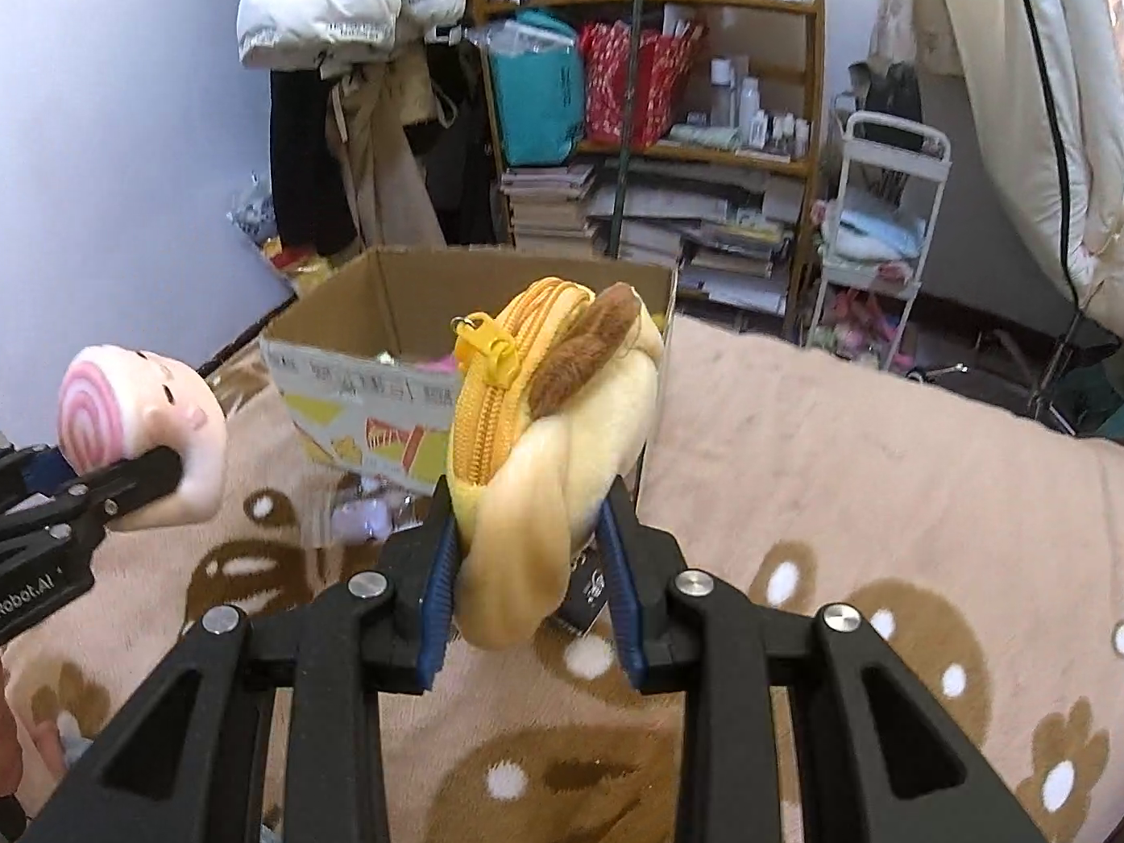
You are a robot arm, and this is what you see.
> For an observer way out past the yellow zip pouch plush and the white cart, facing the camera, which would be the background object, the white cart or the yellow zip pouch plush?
The yellow zip pouch plush
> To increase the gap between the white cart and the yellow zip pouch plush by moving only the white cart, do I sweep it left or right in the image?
Right
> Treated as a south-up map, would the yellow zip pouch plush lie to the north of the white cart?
Yes
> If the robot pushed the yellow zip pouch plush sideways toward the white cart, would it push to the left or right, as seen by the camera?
Right
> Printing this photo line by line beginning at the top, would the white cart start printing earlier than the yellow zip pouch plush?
Yes
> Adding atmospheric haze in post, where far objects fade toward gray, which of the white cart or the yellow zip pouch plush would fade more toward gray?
The white cart
